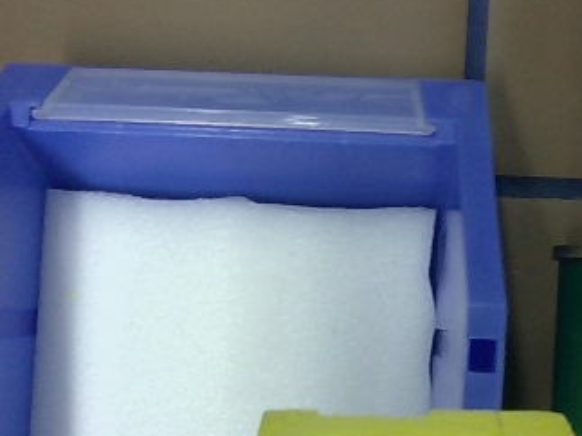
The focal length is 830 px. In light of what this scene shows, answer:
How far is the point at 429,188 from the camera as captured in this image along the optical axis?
1.133ft

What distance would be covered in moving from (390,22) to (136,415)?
21.2cm

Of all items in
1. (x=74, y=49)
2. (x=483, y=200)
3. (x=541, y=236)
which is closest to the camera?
(x=483, y=200)

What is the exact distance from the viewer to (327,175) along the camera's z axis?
1.138ft

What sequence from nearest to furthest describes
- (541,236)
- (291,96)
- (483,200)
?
1. (483,200)
2. (291,96)
3. (541,236)

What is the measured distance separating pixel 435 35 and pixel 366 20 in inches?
1.28

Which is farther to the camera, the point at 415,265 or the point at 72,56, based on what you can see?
the point at 72,56

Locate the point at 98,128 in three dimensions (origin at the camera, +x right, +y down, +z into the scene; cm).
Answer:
(-7.5, -3.4, 33.8)

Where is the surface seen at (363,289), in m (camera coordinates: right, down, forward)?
(0.031, 0.030, 0.354)

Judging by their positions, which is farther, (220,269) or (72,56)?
(72,56)

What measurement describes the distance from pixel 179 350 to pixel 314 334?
2.31 inches

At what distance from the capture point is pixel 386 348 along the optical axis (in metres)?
0.35

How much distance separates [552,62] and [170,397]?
23.0 centimetres

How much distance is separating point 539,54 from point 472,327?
187 millimetres

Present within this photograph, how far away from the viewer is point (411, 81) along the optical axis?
346 millimetres

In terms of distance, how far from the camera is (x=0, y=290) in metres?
0.34

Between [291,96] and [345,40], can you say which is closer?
[291,96]

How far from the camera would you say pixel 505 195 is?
1.258 ft

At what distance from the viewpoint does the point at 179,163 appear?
0.35m

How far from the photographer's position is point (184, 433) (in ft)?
1.17

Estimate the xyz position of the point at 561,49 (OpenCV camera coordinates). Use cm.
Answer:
(12.5, -7.8, 38.5)

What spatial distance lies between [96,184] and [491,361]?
201 millimetres

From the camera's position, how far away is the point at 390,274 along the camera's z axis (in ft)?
1.16
